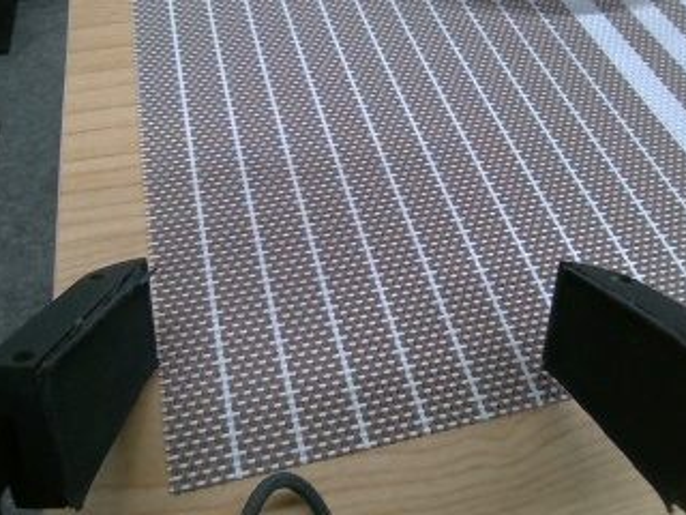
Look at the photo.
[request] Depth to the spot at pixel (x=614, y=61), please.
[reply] Approximately 162 millimetres.
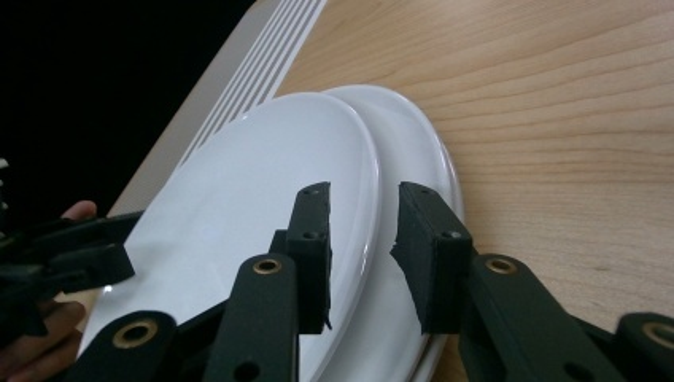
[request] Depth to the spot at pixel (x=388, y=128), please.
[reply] Approximately 147 millimetres.
